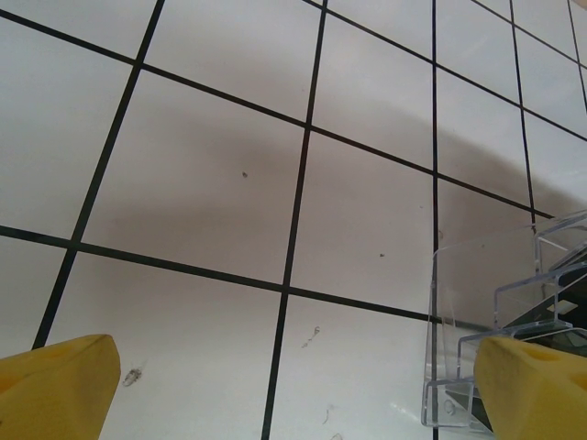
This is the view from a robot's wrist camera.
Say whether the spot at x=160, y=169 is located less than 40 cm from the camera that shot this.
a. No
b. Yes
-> b
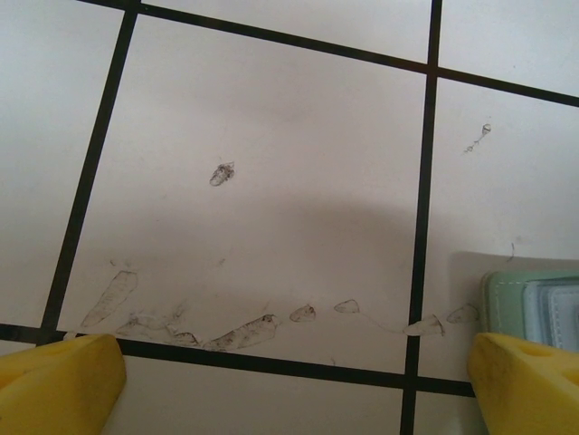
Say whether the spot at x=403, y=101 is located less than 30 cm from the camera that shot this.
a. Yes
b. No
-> a
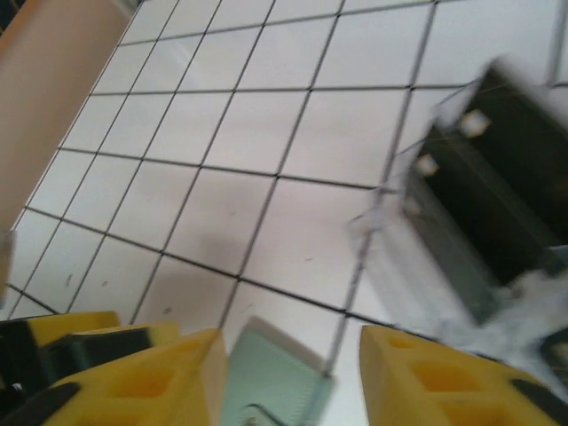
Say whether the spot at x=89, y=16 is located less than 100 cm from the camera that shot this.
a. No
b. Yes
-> b
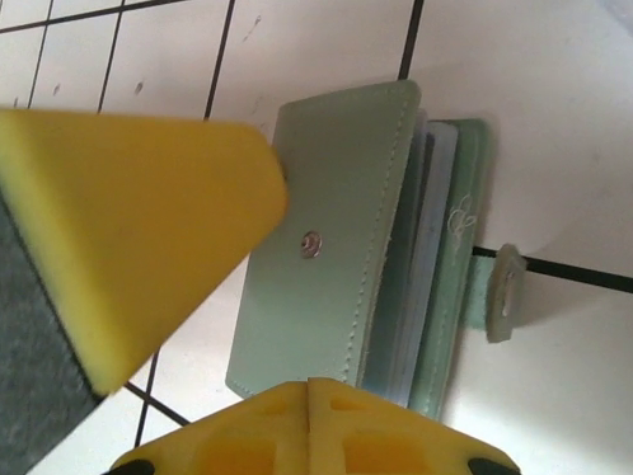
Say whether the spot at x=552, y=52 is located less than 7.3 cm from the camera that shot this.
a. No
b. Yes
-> a
